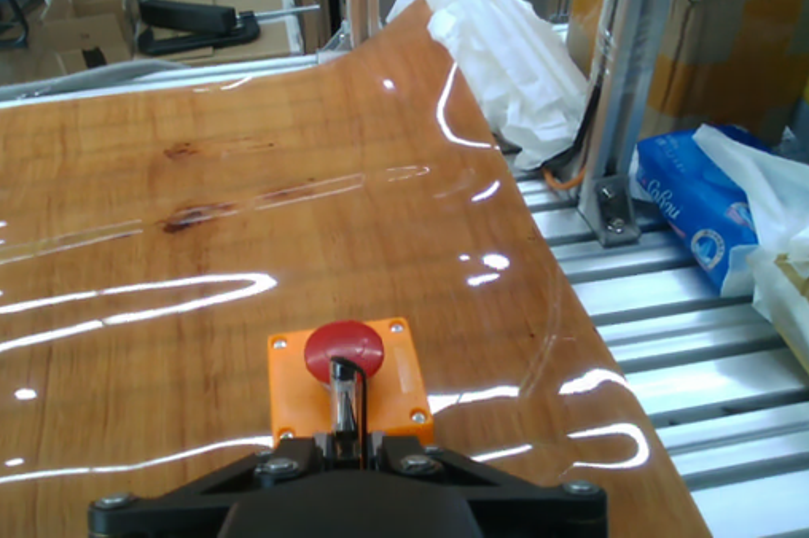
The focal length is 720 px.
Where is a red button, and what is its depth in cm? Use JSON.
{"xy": [347, 339], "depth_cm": 35.3}
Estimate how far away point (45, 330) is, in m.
0.485
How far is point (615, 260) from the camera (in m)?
0.517
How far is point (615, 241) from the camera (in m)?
0.525
